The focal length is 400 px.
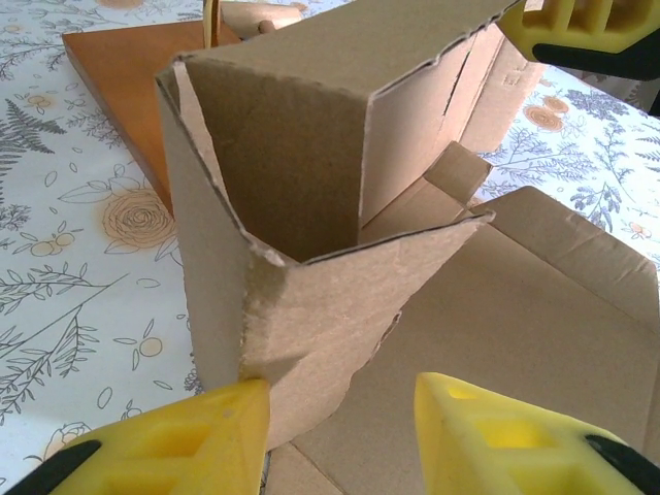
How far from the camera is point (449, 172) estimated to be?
0.882ft

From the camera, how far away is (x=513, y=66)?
0.240 meters

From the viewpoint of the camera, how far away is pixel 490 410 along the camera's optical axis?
0.072 meters

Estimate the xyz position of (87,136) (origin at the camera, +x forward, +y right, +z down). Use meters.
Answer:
(0.247, -0.153, -0.069)

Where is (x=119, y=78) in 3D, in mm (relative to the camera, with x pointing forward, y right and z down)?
(261, -140, -111)

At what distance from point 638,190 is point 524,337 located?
22.2 centimetres

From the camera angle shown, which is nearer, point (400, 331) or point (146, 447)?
point (146, 447)

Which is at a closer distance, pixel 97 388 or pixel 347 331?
pixel 347 331

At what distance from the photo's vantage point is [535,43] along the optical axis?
0.134m

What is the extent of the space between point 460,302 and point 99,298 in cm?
18.4

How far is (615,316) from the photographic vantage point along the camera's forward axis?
9.42 inches

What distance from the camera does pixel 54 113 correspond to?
0.254 metres

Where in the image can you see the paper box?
(309, 205)

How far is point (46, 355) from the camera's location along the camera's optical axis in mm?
166

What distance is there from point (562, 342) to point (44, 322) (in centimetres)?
25.8

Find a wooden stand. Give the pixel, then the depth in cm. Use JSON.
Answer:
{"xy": [124, 73], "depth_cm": 26.5}

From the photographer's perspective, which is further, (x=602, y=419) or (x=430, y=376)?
(x=602, y=419)

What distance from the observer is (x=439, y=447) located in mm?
72

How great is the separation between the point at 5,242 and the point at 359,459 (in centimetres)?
19.4
